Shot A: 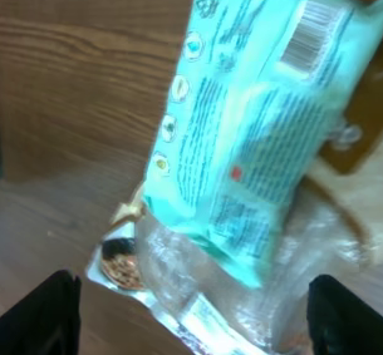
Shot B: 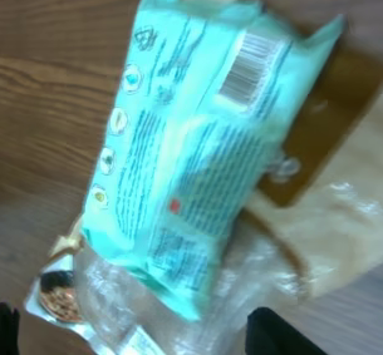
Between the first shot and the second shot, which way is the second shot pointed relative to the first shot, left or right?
Right
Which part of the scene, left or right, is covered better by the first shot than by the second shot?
Left
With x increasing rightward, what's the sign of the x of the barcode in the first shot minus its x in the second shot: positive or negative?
Positive
